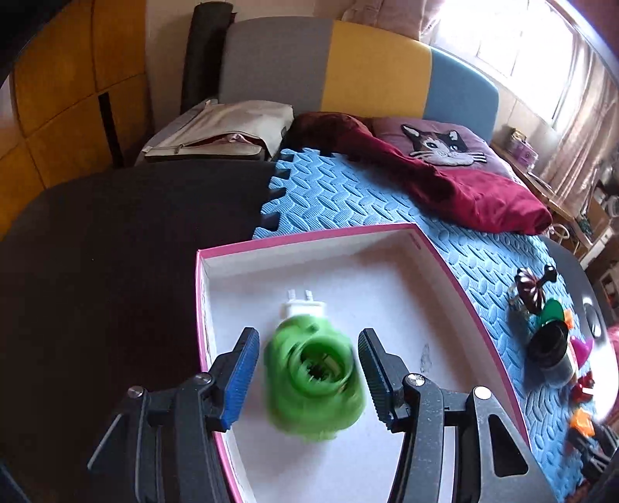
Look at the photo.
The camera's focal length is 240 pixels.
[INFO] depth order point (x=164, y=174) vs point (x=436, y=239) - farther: point (x=164, y=174)
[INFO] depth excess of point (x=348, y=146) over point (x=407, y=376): 27 centimeters
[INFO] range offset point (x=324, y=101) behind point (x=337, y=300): 49 centimeters
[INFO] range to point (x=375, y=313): 17 centimeters
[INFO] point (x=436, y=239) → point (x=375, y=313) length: 14 centimeters
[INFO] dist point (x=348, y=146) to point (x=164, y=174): 29 centimeters
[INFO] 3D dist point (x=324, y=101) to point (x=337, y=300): 78 centimeters
